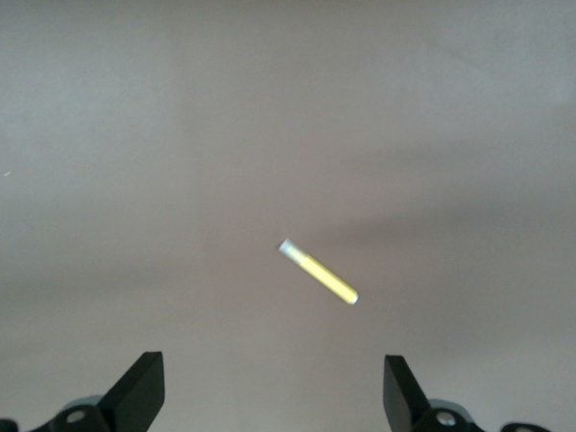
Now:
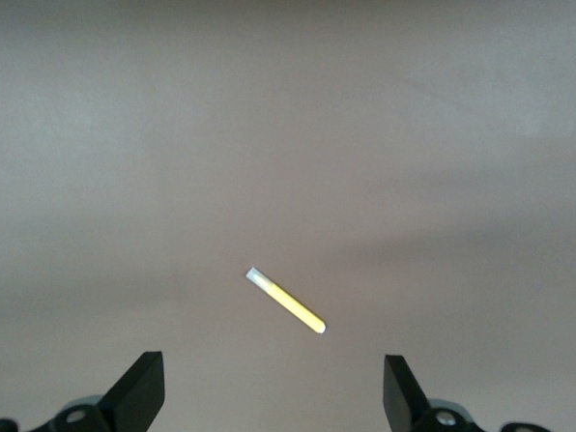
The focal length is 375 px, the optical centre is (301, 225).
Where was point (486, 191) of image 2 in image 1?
[517, 159]
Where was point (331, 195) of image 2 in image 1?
[364, 166]
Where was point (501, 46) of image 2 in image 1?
[538, 9]
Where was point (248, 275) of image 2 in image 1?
[281, 248]
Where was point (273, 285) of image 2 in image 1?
[307, 257]
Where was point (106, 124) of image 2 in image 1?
[135, 95]
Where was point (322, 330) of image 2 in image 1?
[354, 300]
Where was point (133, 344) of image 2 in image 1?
[167, 320]
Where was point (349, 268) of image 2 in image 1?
[381, 238]
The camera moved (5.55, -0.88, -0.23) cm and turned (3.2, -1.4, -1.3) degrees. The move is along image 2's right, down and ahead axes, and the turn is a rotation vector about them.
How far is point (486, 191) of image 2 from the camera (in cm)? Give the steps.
In image 1: (517, 159)
Lens distortion: small
With the camera's turn undone = (517, 159) rotated by (-3.2, 1.4, 1.3) degrees = (529, 185)
Parallax in x = 529 - 486 = 43 px
Pixels from centre = 529 - 301 = 228 px
Depth = (focal length * move right - pixels from centre * move ahead) / parallax = (375 * 5.55 - 228 * (-0.23)) / 43 = (2081.25 - (-52.44)) / 43 = 2133.69 / 43 = 49.6 cm
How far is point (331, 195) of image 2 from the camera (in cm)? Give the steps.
In image 1: (364, 166)
Lens distortion: small
With the camera's turn undone = (364, 166) rotated by (-3.2, 1.4, 1.3) degrees = (374, 189)
Parallax in x = 374 - 331 = 43 px
Pixels from centre = 374 - 301 = 73 px
Depth = (focal length * move right - pixels from centre * move ahead) / parallax = (375 * 5.55 - 73 * (-0.23)) / 43 = (2081.25 - (-16.79)) / 43 = 2098.04 / 43 = 48.8 cm
